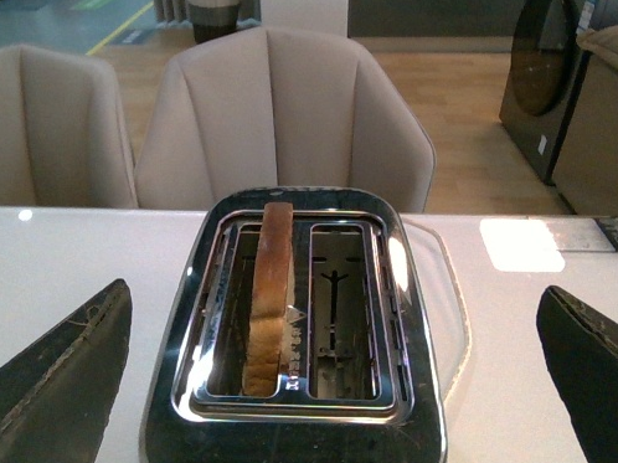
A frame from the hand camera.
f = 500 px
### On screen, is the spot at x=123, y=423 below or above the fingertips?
In the picture, the spot at x=123, y=423 is below the fingertips.

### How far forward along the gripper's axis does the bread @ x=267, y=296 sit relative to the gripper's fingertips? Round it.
In the pointing direction, the distance still to close between the jaws and the bread @ x=267, y=296 is 0.13 m.

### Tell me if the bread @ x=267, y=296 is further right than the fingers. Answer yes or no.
No.

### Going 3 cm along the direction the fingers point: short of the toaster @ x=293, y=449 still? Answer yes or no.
Yes.

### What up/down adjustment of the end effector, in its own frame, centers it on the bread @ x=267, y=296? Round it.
The up/down move of the end effector in its own frame that lines it up with the bread @ x=267, y=296 is 0.12 m down.

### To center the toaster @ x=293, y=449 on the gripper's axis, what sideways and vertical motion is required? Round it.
Aligning the claw with the toaster @ x=293, y=449 in gripper coordinates takes 0.01 m to the left and 0.15 m down.

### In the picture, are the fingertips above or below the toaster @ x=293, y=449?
The fingertips appear above the toaster @ x=293, y=449 in the picture.

